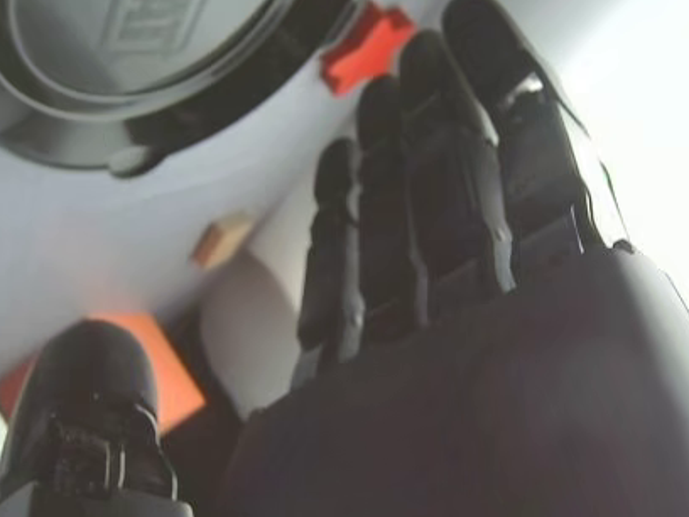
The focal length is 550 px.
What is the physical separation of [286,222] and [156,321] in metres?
0.169

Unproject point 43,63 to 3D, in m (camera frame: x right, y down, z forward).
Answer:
(-0.100, -0.065, 0.180)

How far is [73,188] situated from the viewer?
258 millimetres

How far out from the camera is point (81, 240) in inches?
12.04

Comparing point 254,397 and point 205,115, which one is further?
point 254,397

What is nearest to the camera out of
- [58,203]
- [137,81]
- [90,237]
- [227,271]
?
[137,81]

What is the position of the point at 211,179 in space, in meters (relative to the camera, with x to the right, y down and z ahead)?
(-0.082, -0.049, 0.339)

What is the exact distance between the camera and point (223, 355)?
546 millimetres

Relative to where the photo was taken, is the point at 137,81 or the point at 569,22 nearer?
the point at 137,81

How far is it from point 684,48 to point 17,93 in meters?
0.317

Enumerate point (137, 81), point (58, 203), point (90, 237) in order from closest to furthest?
point (137, 81)
point (58, 203)
point (90, 237)

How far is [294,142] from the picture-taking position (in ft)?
1.206

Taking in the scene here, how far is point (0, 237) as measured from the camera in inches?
10.12

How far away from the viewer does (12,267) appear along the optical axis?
0.939 ft

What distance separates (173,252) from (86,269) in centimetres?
7.1

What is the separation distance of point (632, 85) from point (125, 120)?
0.272 metres

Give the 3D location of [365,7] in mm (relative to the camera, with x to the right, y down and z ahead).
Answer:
(11, -125, 270)

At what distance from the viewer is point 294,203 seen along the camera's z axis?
44.9 cm

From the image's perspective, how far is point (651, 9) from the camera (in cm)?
28.6

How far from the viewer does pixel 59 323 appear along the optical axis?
0.389 metres

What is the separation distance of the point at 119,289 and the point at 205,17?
0.249m

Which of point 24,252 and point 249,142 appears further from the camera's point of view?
point 249,142

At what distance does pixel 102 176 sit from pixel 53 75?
0.274 ft
